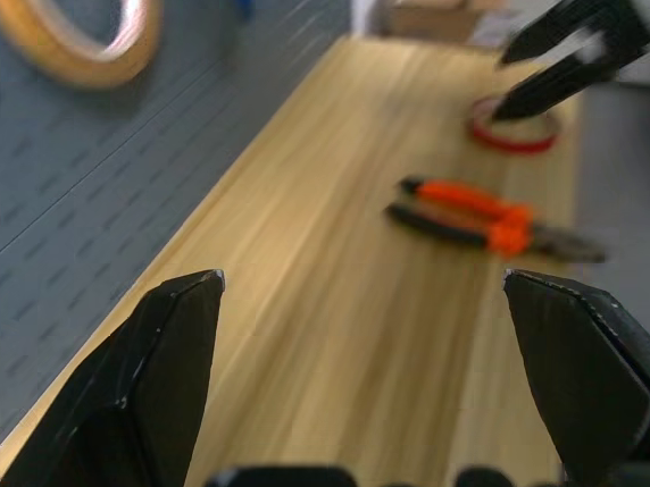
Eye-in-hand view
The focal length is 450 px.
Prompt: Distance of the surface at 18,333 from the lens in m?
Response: Around 0.255 m

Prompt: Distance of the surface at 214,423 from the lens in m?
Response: Around 0.248 m

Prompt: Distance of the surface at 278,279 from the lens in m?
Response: Around 0.315 m

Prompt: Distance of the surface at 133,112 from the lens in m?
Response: Around 0.290 m

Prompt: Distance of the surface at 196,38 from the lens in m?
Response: Around 0.324 m

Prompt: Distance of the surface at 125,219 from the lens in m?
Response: Around 0.310 m

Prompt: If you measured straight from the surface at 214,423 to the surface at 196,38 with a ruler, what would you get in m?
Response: Around 0.263 m

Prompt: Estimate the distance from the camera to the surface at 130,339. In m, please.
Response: Around 0.069 m

